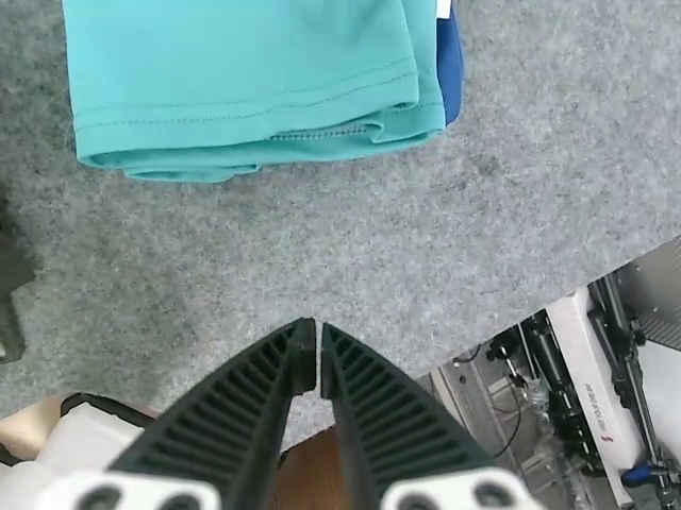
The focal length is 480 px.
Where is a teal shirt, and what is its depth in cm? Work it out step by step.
Pixel: (245, 75)
Opposite edges: (69, 91), (463, 91)
Size in the image = 463 - 69 = 394 px
Physical size ≈ 16.5 cm
Distance from the camera = focal length · physical size / size in the image = 480 · 16.5 / 394 = 20.1 cm
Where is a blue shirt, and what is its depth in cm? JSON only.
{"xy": [450, 65], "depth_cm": 21.7}
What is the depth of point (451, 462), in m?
0.083
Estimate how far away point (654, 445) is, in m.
1.047
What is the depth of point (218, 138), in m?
0.193
